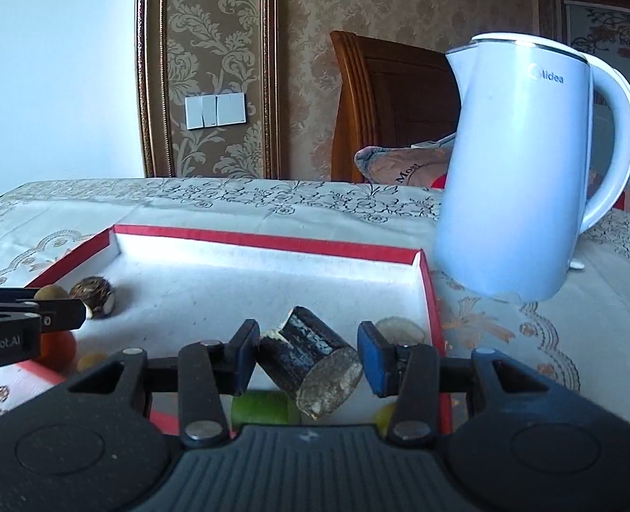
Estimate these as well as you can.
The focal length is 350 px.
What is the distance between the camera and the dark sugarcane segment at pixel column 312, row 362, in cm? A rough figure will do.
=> 12 cm.
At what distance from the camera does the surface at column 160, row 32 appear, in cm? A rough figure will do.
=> 71 cm.
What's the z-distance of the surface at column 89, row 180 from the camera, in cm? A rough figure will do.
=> 63 cm.
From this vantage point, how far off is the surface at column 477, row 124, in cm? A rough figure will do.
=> 27 cm.
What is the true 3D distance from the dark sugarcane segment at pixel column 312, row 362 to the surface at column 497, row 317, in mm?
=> 209 mm.
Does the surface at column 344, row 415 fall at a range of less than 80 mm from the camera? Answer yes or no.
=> No.
